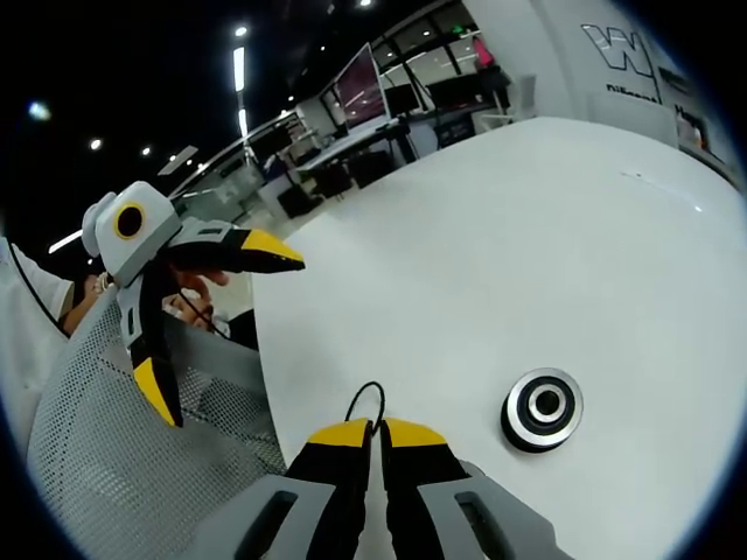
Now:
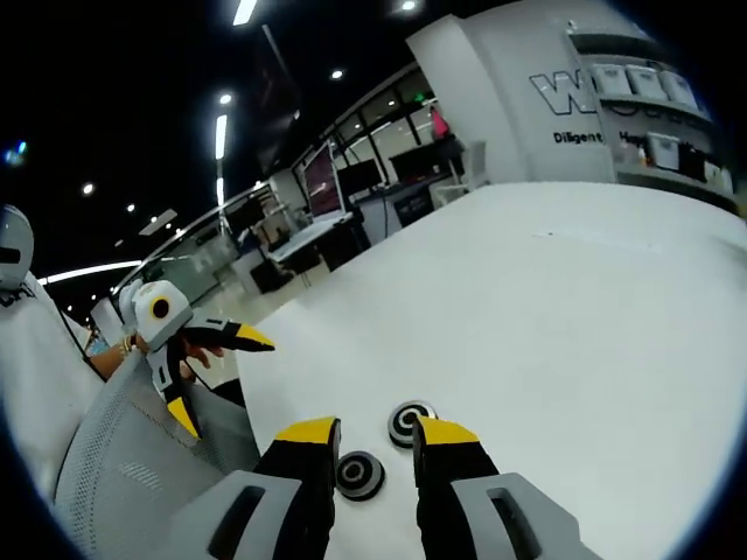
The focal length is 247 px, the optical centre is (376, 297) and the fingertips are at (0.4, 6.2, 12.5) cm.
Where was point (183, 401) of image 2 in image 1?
[154, 364]
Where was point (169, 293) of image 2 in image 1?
[143, 197]
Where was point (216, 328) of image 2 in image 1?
[212, 240]
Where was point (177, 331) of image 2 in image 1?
[158, 254]
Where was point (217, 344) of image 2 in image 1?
[217, 267]
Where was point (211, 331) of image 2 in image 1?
[206, 246]
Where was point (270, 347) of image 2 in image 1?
[296, 263]
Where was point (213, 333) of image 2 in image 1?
[208, 248]
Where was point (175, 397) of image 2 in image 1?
[143, 358]
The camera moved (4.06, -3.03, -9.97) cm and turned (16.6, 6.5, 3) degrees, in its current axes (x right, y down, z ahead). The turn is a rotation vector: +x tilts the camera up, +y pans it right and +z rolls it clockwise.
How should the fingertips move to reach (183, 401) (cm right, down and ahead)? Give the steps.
In image 1: (154, 364)
Lens distortion: large, but it mostly cancels out here
Corrected for the turn = (154, 364) rotated by (-16.6, -6.5, -3) degrees = (62, 483)
Shift in x = 62 − 183 = -121 px
Pixels from centre = 62 − 376 = -314 px
Depth = (focal length × move right − pixels from centre × move ahead) ÷ shift = (247 × 4.06 − (-314) × (-9.97)) ÷ (-121) = (1002.82 − 3130.58) ÷ (-121) = -2127.76 ÷ (-121) = 17.6 cm
Right of the camera ≈ -19.5 cm
Down from the camera ≈ 10.6 cm
From the fingertips = (right, down, depth) − fingertips = (-19.5, 10.6, 17.6) − (0.4, 6.2, 12.5) = (-19.9, 4.4, 5.1) cm
Would closing now pinch that exact spot? no
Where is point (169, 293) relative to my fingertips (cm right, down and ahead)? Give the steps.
In image 1: (143, 197)
Lens distortion: too large to triangulate
Depth ≈ 20.7 cm
Right of the camera ≈ -23.4 cm
Down from the camera ≈ -0.4 cm
From the fingertips = (right, down, depth) − fingertips = (-23.4, -0.4, 20.7) − (0.4, 6.2, 12.5) = (-23.8, -6.6, 8.2) cm
Would closing now pinch that exact spot? no
